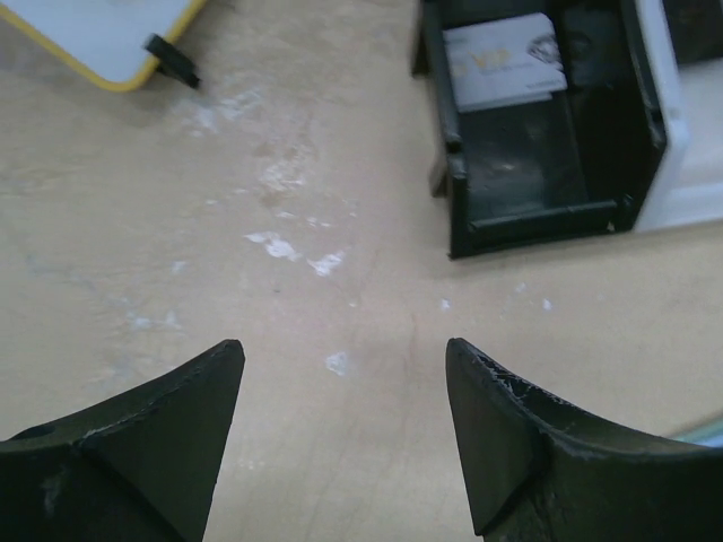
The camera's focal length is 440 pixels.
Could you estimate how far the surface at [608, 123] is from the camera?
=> It's roughly 277 mm from the lens.
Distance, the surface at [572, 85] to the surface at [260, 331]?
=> It's about 281 mm.
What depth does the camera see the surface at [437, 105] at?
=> I'd estimate 250 mm.
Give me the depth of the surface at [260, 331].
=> Looks like 310 mm.
